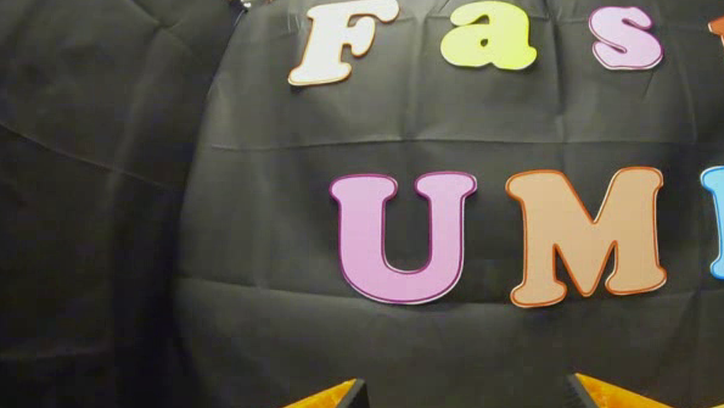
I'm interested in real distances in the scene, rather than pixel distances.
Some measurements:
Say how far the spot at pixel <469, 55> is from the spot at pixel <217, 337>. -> 38.1 inches
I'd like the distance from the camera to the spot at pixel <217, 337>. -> 32.5 inches
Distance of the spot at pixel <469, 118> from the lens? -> 31.4 inches
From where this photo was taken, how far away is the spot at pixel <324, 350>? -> 29.6 inches
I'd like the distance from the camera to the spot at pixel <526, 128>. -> 29.4 inches
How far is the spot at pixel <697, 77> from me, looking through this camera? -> 23.8 inches
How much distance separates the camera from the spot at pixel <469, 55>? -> 33.1 inches
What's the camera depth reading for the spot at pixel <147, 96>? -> 31.0 inches
